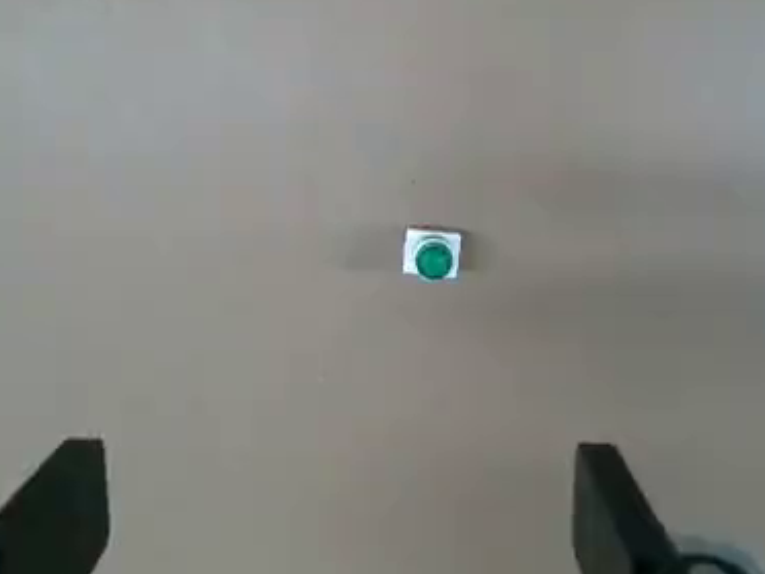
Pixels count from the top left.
Distance from the claw tips to the green button switch at column 432, row 258 is estimated at 373mm.
